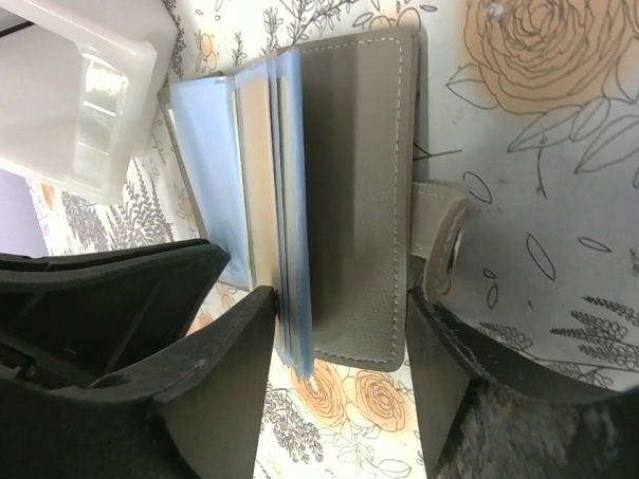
Operator: Could you work out the distance between the point at (x=271, y=455) and the point at (x=388, y=183), in m? Answer in a sentence.
Robot: The actual distance between the point at (x=271, y=455) and the point at (x=388, y=183) is close to 0.206 meters.
Operator: Could you work out the distance between the point at (x=531, y=354) and the point at (x=492, y=109), in m? Answer in a sentence.
Robot: The actual distance between the point at (x=531, y=354) and the point at (x=492, y=109) is close to 0.067 meters.
Operator: Could you work out the distance between the point at (x=599, y=219) and the point at (x=85, y=172), in m? Answer in a sentence.
Robot: The actual distance between the point at (x=599, y=219) and the point at (x=85, y=172) is close to 0.255 meters.
Operator: Compared to the point at (x=492, y=109), how much farther from the lens is the point at (x=388, y=183), in m? Answer in a sentence.
Robot: Measured from the camera, the point at (x=388, y=183) sits behind the point at (x=492, y=109) by 0.021 meters.
Operator: Which is nearer to us in this shot, the point at (x=599, y=219) or the point at (x=302, y=176)? Answer in a sentence.
Robot: Checking the point at (x=599, y=219) against the point at (x=302, y=176), the one with less depth is the point at (x=599, y=219).
Operator: So which is further, the point at (x=531, y=354) or the point at (x=85, y=172)? Answer in a sentence.
Robot: In this photo, of the point at (x=531, y=354) and the point at (x=85, y=172), the more distant one is the point at (x=85, y=172).
Operator: Estimate the distance between the camera and the point at (x=271, y=455). In m, please. Answer in a sentence.
Robot: From the viewpoint of this photo, the point at (x=271, y=455) is 0.273 meters away.
